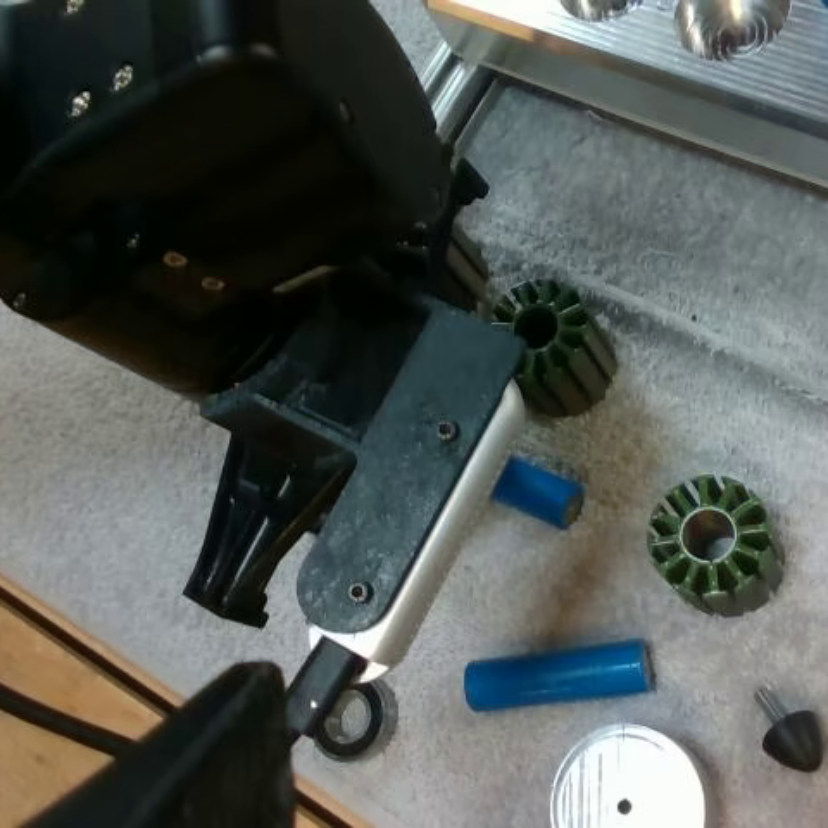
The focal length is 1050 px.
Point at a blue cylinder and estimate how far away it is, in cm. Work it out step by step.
Location: (604, 671)
Opposite edges: (464, 690), (648, 664)
Span in the image = √((648 − 464)² + (690 − 664)²) = 186 px
True span ≈ 6.5 cm
Depth = focal length × true span / span in the image = 1050 × 6.5 / 186 = 36.7 cm
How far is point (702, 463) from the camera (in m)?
0.376
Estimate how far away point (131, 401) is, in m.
0.465
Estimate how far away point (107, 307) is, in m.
0.234
